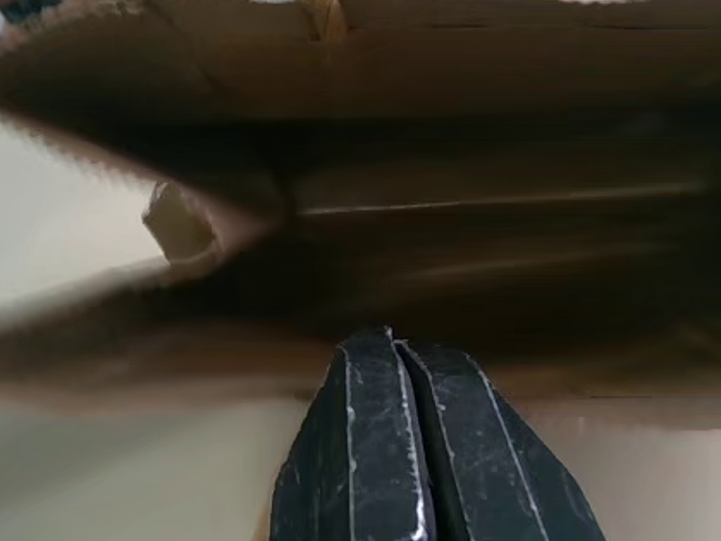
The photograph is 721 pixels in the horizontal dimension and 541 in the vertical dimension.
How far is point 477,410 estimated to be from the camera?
2.78 inches

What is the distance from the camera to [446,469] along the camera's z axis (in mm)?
64

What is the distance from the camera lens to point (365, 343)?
8.2 cm

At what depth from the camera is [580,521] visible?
2.38 inches

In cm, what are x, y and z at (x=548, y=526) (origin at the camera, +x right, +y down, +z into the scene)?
(1.6, 2.2, 5.9)

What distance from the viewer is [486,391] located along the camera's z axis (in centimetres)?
7.3

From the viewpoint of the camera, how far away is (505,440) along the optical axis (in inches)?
2.64

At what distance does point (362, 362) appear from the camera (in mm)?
77

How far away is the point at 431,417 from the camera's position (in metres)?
0.07

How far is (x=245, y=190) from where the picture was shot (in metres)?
0.13
